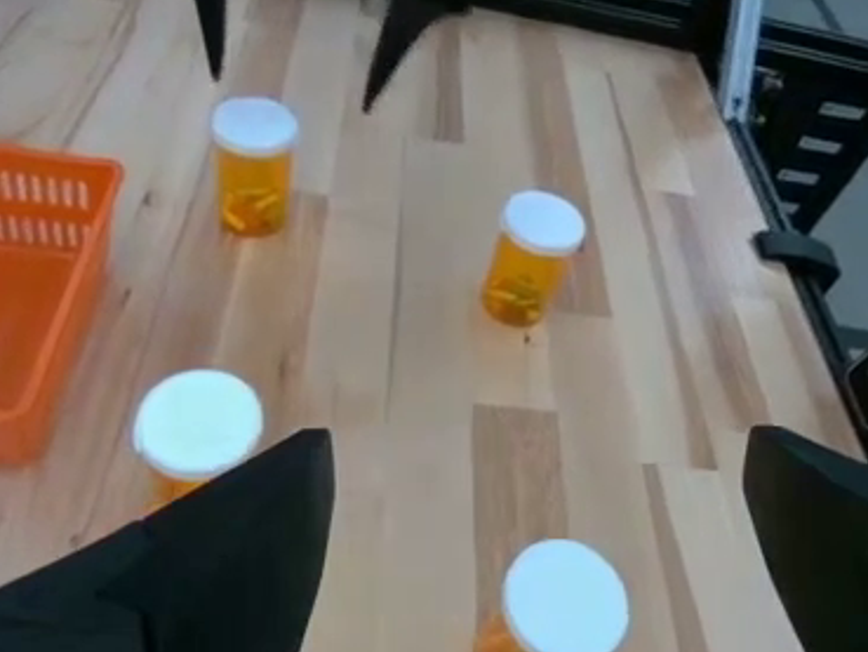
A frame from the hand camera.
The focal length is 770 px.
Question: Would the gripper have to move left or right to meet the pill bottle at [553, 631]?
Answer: Compared with the jaws, the pill bottle at [553, 631] is off to the right.

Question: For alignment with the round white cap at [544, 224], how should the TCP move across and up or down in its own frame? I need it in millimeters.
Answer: The sideways and vertical offset from the gripper's axis to the round white cap at [544, 224] is 23 millimeters to the right and 30 millimeters down.

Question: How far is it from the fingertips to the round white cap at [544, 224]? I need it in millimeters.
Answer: The round white cap at [544, 224] is located 301 millimeters from the end effector's fingertips.

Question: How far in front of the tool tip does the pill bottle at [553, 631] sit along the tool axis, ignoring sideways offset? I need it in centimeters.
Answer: The approach depth from the fingertips to the pill bottle at [553, 631] is about 11.1 centimeters.

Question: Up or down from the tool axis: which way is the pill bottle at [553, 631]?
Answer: In the gripper's frame, pointing straight at the pill bottle at [553, 631] requires the gripper to move down.

